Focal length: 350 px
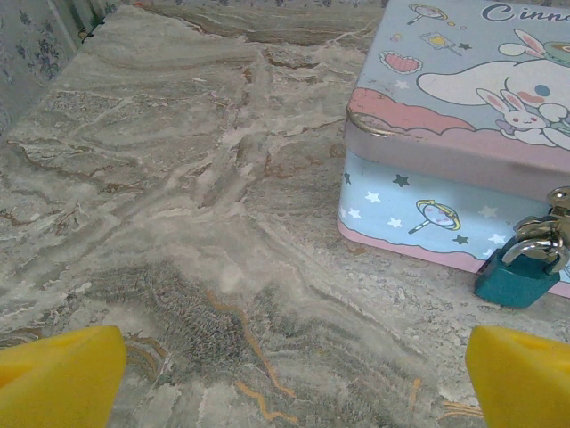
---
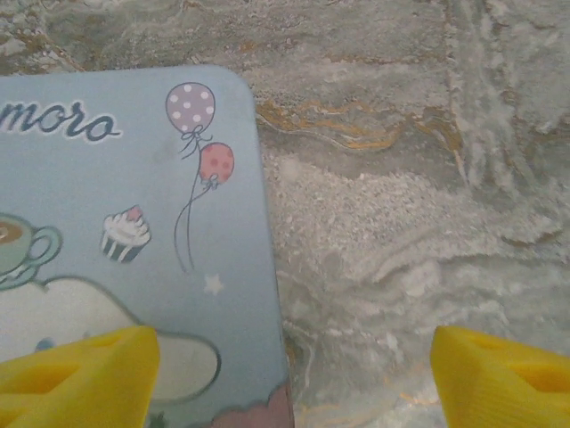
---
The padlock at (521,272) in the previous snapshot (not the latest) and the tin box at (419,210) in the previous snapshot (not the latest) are 2 inches apart.
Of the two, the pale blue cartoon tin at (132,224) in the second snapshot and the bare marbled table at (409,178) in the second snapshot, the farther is the bare marbled table.
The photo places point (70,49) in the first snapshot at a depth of 16 inches.
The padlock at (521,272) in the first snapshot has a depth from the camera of 6 inches.
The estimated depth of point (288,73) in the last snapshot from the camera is 8 inches.
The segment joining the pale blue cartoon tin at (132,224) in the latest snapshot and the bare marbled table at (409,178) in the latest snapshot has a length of 6 inches.
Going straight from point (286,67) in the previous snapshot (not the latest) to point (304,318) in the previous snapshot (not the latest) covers 8 inches.
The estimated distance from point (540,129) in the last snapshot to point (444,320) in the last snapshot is 5 inches.
